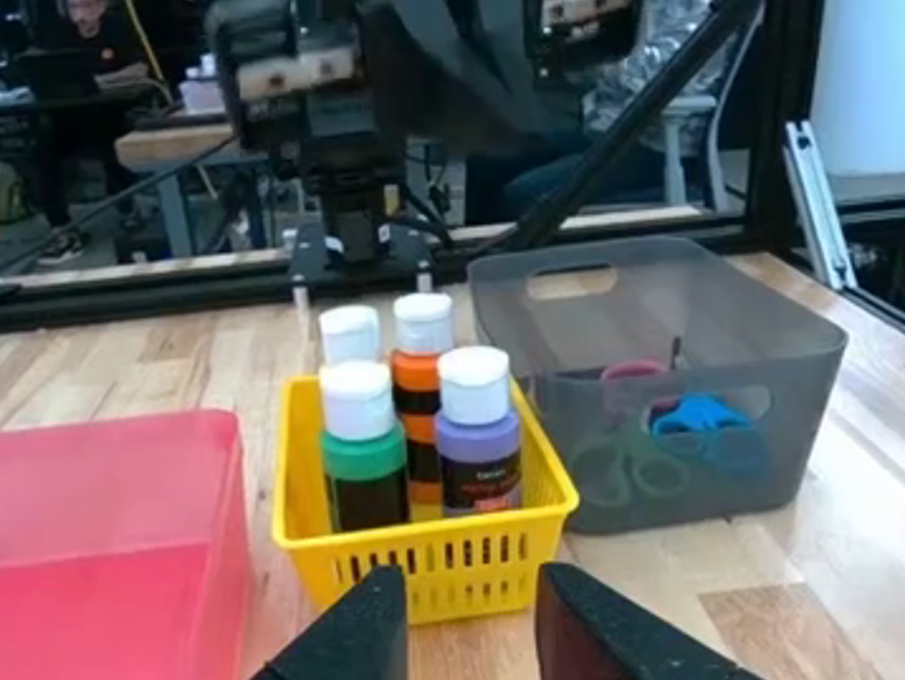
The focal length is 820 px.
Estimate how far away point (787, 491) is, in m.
0.379
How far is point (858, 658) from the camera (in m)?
0.299
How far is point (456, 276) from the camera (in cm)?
72.2
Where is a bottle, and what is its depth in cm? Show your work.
Pixel: (479, 423)
Endpoints: (435, 434), (518, 426)
Apparent size = √((518 - 435)² + (434 - 426)²) = 83 px
Physical size ≈ 3.2 cm
Depth = focal length · physical size / apparent size = 820 · 3.2 / 83 = 31.6 cm
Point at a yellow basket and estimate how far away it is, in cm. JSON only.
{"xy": [471, 557], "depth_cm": 31.1}
